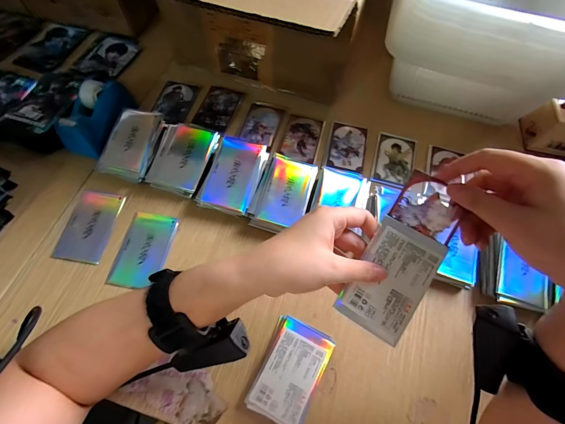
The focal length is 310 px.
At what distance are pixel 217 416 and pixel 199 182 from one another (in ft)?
0.889

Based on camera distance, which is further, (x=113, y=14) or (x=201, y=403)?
(x=113, y=14)

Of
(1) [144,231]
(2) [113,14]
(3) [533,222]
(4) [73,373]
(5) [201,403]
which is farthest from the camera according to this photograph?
(2) [113,14]

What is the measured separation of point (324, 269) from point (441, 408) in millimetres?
231

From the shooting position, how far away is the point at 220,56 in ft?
1.617

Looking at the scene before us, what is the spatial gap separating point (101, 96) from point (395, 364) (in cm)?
50.6

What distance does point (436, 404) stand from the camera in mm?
327

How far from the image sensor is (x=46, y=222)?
1.310 feet

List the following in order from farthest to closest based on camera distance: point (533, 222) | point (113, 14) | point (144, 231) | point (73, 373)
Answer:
point (113, 14), point (144, 231), point (73, 373), point (533, 222)

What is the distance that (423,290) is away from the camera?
10.21 inches

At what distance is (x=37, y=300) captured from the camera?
1.187 ft

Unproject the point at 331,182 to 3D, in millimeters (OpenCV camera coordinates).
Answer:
(65, -39, 413)

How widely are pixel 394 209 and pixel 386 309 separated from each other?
0.087 metres

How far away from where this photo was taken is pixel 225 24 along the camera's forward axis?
43.8 cm

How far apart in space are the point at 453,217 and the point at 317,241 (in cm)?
12.0

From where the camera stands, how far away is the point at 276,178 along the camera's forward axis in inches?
15.88

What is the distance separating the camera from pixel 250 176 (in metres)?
0.407

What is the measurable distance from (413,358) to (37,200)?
51.5cm

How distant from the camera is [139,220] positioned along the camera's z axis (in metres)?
0.401

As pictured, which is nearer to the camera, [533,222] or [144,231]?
[533,222]

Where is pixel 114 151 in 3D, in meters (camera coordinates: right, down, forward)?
(-0.228, -0.082, 0.419)

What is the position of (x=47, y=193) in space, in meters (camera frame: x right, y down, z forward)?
(-0.319, -0.025, 0.419)

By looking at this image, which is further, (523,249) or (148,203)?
(148,203)
